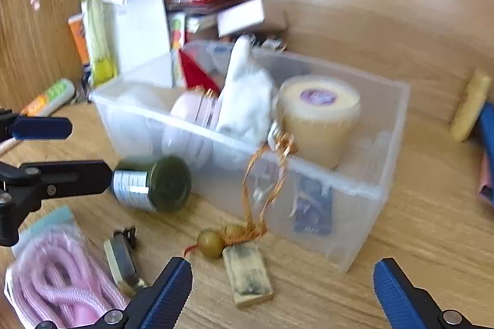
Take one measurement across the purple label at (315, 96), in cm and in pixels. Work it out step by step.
Physical size ≈ 2.9 cm
Opposite edges: (300, 93), (335, 100)
Apparent size = sqrt((335 - 300)^2 + (100 - 93)^2) = 36 px
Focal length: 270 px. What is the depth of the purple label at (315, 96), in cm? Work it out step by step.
Depth = focal length * physical size / apparent size = 270 * 2.9 / 36 = 21.8 cm
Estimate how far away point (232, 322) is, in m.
0.150
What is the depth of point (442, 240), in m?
0.199
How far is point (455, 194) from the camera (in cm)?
23.9
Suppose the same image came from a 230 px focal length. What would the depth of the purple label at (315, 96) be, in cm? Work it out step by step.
Depth = focal length * physical size / apparent size = 230 * 2.9 / 36 = 18.5 cm
